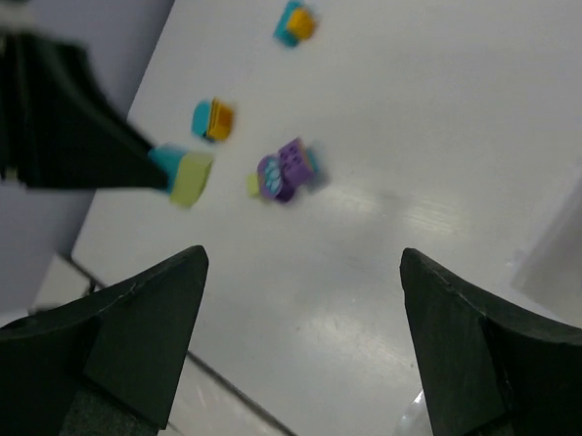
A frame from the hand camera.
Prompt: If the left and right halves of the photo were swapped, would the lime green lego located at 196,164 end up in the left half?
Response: no

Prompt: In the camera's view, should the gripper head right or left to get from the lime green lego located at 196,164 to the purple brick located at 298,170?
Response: right

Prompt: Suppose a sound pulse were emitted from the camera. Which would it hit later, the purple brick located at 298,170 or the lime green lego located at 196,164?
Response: the purple brick

